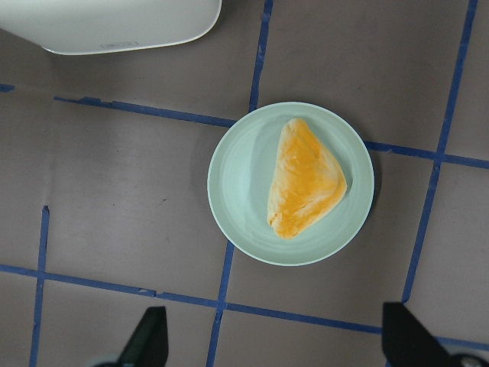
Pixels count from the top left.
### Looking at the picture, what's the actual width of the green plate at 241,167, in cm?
20.1 centimeters

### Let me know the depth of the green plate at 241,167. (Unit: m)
0.443 meters

